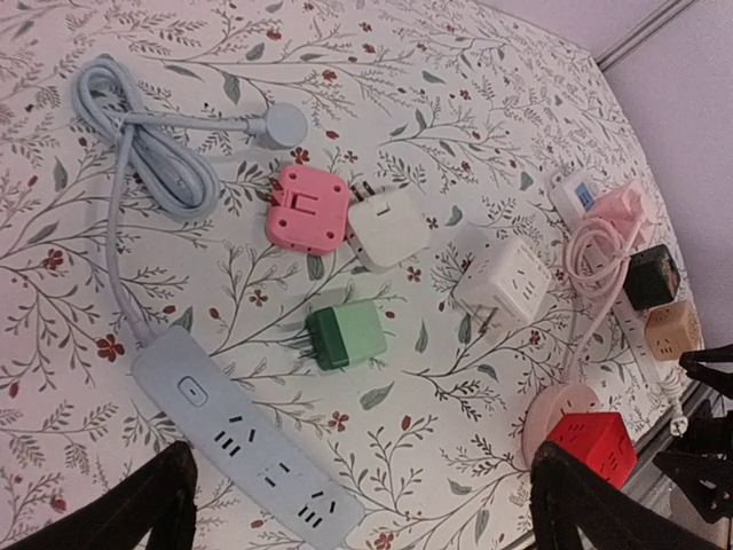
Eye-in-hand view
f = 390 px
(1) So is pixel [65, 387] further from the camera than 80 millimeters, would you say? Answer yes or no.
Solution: yes
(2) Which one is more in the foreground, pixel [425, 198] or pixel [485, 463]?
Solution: pixel [485, 463]
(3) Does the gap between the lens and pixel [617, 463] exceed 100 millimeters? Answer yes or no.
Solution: yes
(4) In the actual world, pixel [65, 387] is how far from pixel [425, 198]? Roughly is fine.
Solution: ~326 millimeters
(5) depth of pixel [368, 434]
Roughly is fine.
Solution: ~267 millimeters
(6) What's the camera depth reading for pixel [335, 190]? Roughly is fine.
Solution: ~296 millimeters
